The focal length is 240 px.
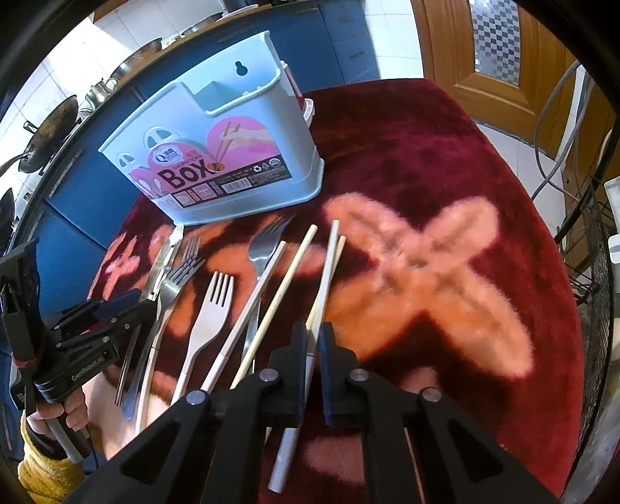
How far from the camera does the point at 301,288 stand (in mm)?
156

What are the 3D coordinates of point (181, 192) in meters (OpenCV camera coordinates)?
(-0.124, -0.073, 0.195)

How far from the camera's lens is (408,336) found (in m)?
0.118

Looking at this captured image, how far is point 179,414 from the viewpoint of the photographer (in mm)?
53

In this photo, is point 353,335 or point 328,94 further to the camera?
point 328,94

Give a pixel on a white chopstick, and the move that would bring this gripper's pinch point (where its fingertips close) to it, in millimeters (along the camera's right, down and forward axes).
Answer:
(256, 295), offset (-37, -20, 24)

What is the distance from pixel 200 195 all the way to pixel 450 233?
215mm

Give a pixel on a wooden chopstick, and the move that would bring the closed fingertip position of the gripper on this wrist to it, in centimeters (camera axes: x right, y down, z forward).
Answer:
(287, 283), offset (-1.6, -2.7, 2.3)

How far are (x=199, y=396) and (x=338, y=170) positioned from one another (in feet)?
0.683

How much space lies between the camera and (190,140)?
142 millimetres

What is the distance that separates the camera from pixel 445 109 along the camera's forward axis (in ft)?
0.708

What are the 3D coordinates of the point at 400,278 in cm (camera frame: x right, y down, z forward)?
(5.5, 0.6, 13.9)

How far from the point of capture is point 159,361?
16.2 centimetres

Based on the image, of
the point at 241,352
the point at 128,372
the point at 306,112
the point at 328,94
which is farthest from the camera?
the point at 328,94

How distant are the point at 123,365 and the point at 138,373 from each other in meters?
0.030

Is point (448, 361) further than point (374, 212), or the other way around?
point (374, 212)

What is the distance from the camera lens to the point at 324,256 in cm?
16.5

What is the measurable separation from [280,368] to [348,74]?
135.2 centimetres

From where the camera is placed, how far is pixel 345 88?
307 mm
